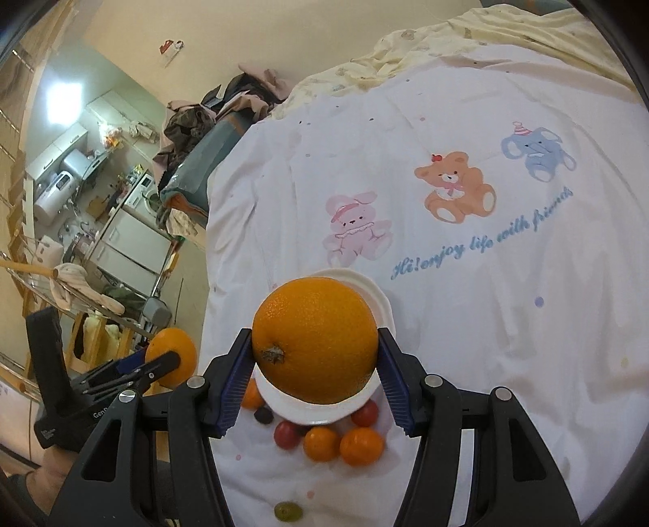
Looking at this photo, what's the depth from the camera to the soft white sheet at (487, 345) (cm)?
~19.1 centimeters.
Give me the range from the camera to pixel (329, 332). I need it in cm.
~9.2 centimeters.
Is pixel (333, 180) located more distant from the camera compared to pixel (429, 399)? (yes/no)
Yes.
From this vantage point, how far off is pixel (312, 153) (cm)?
~50.4 centimeters.
